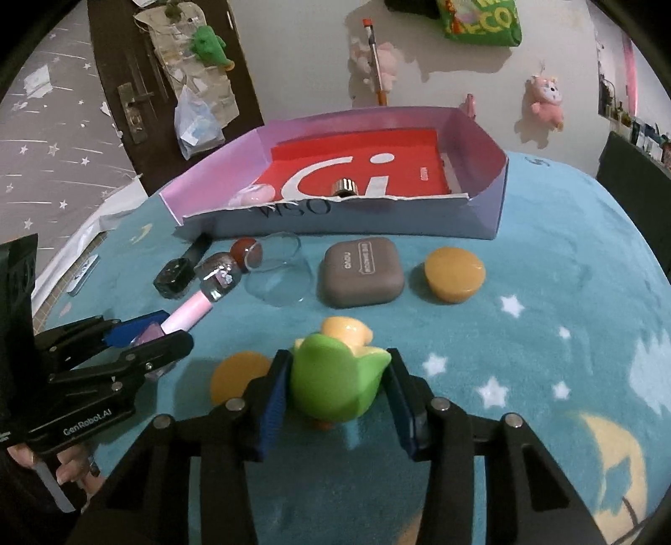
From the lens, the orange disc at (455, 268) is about 139mm away.
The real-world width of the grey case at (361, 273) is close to 51mm.
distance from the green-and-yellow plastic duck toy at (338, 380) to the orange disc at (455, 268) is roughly 94mm
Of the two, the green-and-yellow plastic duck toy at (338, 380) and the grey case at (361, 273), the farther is the grey case.
